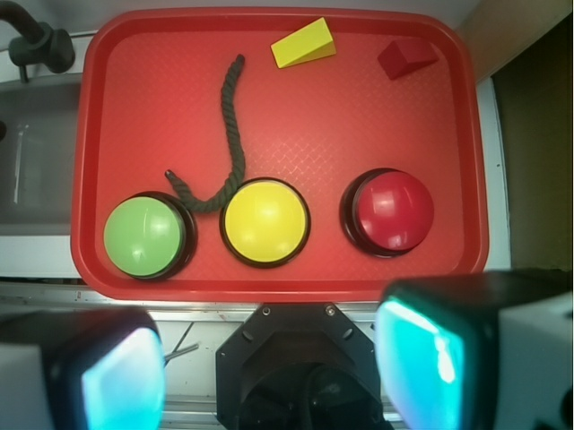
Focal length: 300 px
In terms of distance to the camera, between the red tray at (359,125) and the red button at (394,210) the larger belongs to the red tray.
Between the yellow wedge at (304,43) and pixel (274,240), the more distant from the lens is the yellow wedge at (304,43).
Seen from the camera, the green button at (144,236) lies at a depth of 24.2 centimeters.
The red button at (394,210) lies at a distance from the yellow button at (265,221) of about 11.1 centimeters.
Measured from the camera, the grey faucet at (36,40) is 25.7 centimeters away.
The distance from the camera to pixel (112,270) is 28.0 centimeters.
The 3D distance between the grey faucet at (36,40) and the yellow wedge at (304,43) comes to 26.4 centimeters.
